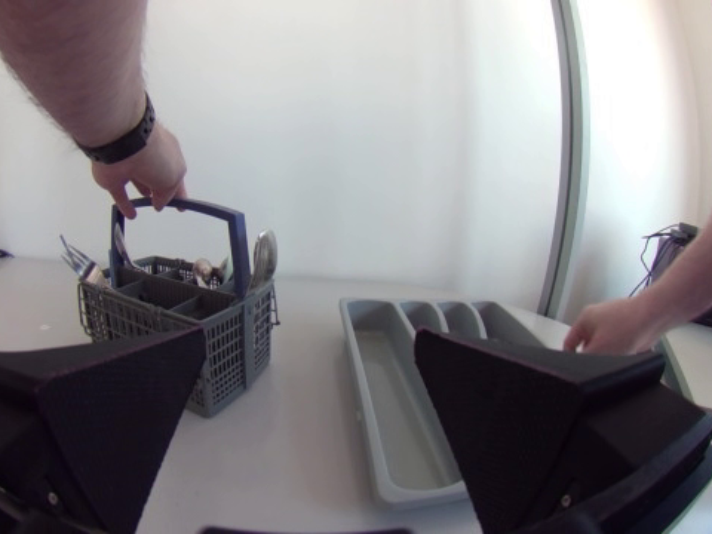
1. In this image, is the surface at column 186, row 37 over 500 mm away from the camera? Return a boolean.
True
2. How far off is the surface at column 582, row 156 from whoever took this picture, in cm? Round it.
56 cm
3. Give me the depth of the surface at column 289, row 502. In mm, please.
224 mm
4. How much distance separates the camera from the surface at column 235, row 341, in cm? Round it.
34 cm
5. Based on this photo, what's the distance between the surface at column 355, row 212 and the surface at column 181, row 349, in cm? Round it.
73 cm
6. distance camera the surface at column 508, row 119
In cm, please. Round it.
78 cm
